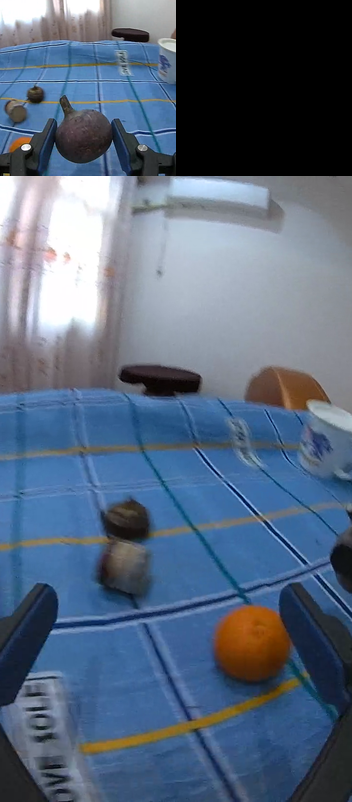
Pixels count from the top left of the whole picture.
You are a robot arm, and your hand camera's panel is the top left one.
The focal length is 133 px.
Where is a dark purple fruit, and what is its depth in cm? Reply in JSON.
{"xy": [84, 136], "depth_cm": 9.3}
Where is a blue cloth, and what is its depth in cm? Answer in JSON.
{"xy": [168, 111], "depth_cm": 20.8}
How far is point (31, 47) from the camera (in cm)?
43.2
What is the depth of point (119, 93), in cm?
26.7
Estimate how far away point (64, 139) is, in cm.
9.6
